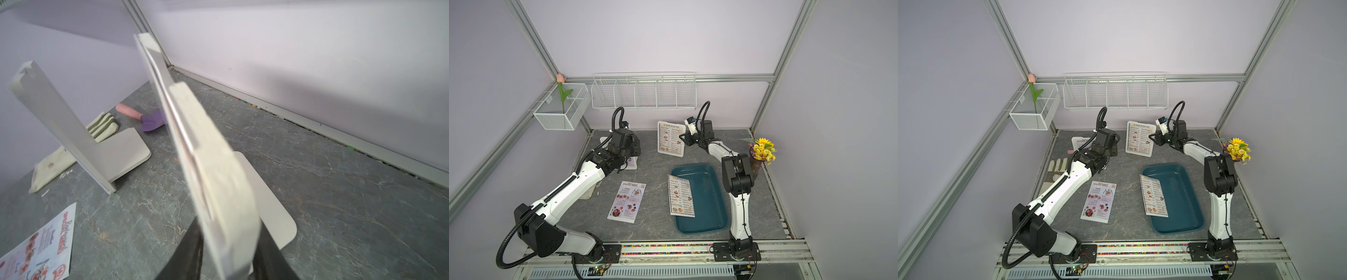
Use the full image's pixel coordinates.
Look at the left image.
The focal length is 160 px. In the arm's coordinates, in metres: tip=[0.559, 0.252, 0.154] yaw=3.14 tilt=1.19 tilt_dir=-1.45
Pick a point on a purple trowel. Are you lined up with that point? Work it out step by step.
Purple trowel: at (150, 118)
Going straight down, the gripper lands at: (259, 254)
Error right in the picture ≈ -0.259 m
Error up in the picture ≈ 0.297 m
Picture right, in the arm's axes = (cos(yaw), sin(yaw)) = (cos(3.14), sin(3.14)) = (-1.000, 0.002)
Picture up, in the arm's axes = (-sin(yaw), cos(yaw)) = (-0.002, -1.000)
Move = error right × picture right + error up × picture up = -0.259 × (-1.000, 0.002) + 0.297 × (-0.002, -1.000) = (0.258, -0.298) m
Goal = tip + move = (0.559, 0.252) + (0.258, -0.298) = (0.817, -0.046) m
Distance to move = √(0.258² + (-0.298)²) = 0.394 m
Lined up (within 0.02 m)? 0.394 ≥ 0.02, so no
